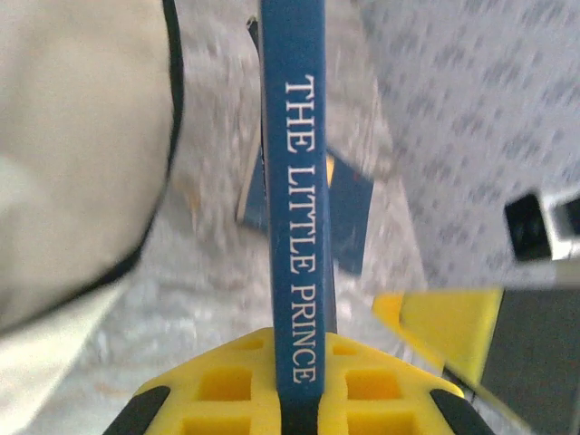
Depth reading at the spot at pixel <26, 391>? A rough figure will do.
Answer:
around 7 inches
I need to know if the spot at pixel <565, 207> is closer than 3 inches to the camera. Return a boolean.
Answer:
false
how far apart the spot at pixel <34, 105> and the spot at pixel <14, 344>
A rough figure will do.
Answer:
around 5 inches
